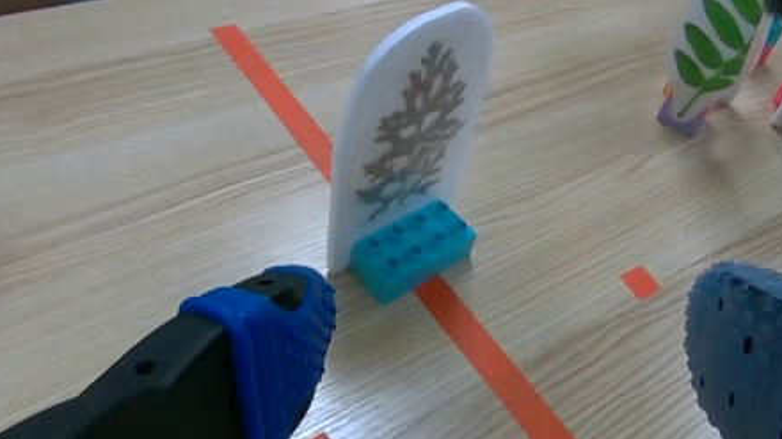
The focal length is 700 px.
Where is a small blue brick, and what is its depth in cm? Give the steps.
Pixel: (427, 240)
Edge pixels: (362, 278), (462, 221)
Size in the image = √((462 − 362)² + (278 − 221)²) = 115 px
True size ≈ 6.6 cm
Depth = focal length × true size ÷ size in the image = 700 × 6.6 ÷ 115 = 40.2 cm
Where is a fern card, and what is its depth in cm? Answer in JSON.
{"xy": [404, 146], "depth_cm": 34.0}
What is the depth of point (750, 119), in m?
0.56
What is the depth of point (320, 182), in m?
0.43
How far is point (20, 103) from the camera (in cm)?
42.5
